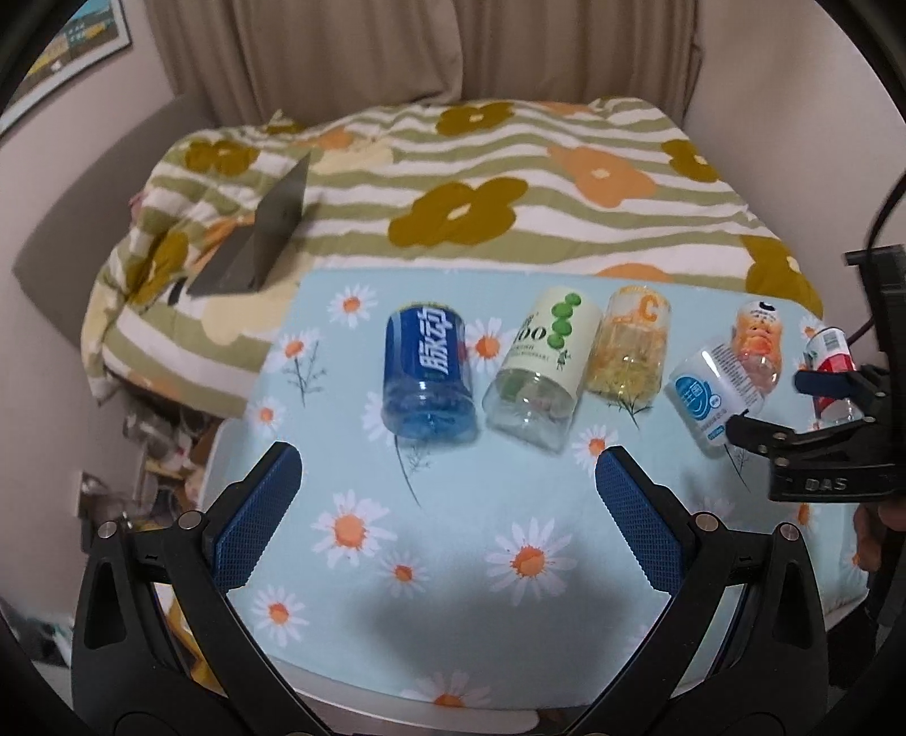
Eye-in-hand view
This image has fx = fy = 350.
Operator: To touch the laptop and then the plastic bottle near x=530, y=402, should the gripper travel to the left or right?
Robot: Right.
Operator: A robot ignoring depth compares the image sizes of the laptop and the plastic bottle near x=530, y=402. Would it underestimate or overestimate the true size of the plastic bottle near x=530, y=402 relative to the laptop?
Robot: Overestimate.
Operator: Sweeping your eyes across the image from left to right, which do you reach first, the plastic bottle near x=530, y=402 or the laptop?
Robot: The laptop.
